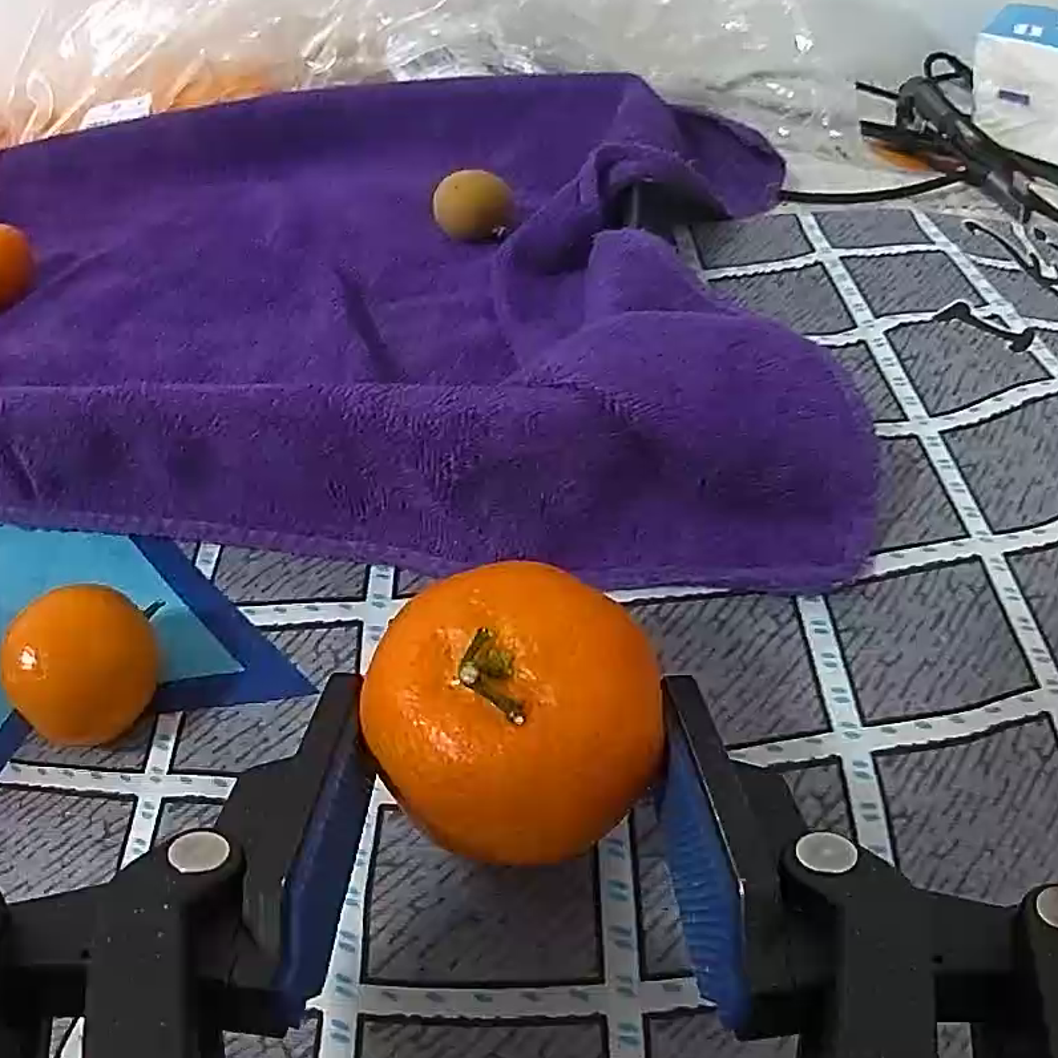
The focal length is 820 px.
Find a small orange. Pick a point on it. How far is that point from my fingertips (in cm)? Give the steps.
Where the fingertips would meet: at (517, 714), depth ≈ 12.9 cm
Small orange: at (513, 726), depth ≈ 9.2 cm
Ahead = object depth - fingertip depth = 9.2 - 12.9 = -3.7 cm
Right of the fingertips ≈ -0.1 cm
Down from the fingertips ≈ -0.9 cm
Straight-line distance = √(ahead² + right² + down²) = √((-3.7)² + (-0.1)² + (-0.9)²) = 3.8 cm
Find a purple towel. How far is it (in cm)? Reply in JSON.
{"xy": [247, 343], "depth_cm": 22.5}
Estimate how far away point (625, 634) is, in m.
0.10
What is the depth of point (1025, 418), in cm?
16.7
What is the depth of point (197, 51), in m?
0.37
